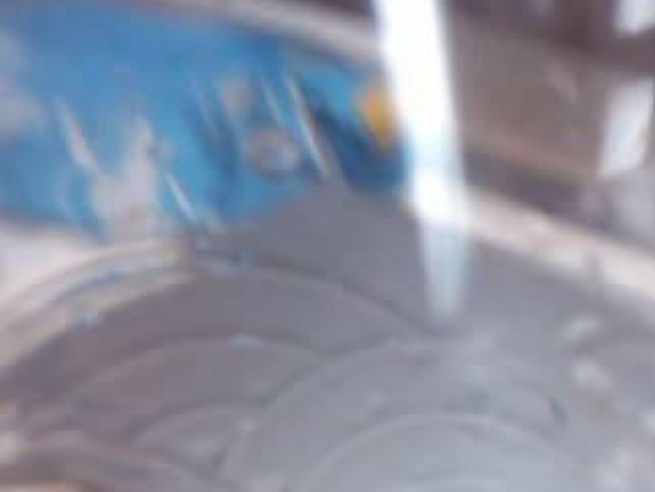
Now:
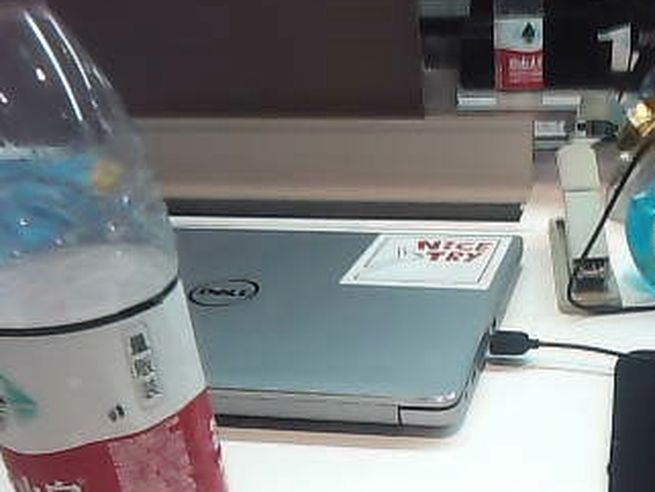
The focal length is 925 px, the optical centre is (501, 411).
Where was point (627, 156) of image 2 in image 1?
out of view
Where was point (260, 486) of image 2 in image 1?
out of view
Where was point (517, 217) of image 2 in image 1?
out of view
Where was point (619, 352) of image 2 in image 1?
out of view
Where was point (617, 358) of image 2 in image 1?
out of view
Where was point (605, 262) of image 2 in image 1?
out of view
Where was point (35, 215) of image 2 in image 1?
out of view
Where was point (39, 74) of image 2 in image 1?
out of view
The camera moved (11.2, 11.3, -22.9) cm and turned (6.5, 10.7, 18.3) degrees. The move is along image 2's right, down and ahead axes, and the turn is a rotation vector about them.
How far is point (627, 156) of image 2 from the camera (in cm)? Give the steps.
In image 1: out of view, so can't triangulate
Estimated depth ≈ 79.3 cm
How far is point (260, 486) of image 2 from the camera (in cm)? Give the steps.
In image 1: out of view, so can't triangulate
Estimated depth ≈ 40.8 cm
